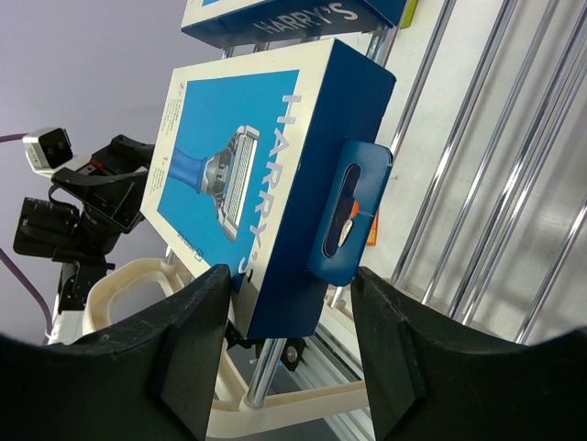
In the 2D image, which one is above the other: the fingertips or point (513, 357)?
The fingertips.
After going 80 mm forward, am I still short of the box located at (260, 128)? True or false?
False.
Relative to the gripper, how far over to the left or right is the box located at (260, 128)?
1.0 cm left.
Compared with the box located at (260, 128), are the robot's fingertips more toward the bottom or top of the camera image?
Bottom.
